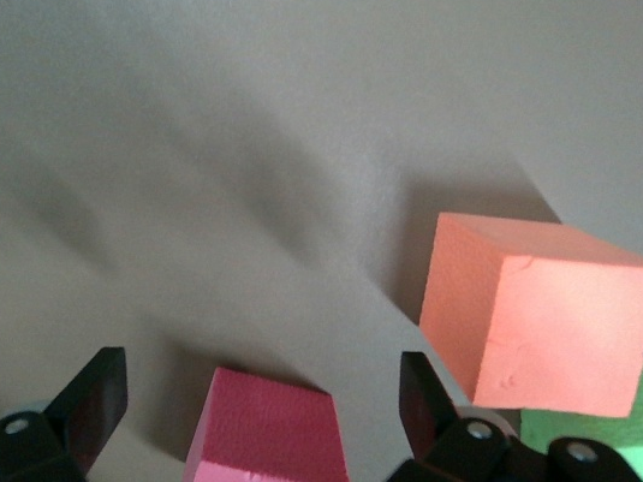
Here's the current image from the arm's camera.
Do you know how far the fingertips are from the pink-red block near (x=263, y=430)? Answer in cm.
4.3 cm
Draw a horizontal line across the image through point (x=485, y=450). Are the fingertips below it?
no
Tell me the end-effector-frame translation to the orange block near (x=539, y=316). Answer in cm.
9.5 cm right; 2.2 cm up; 0.3 cm back
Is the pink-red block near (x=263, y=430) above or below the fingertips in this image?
below
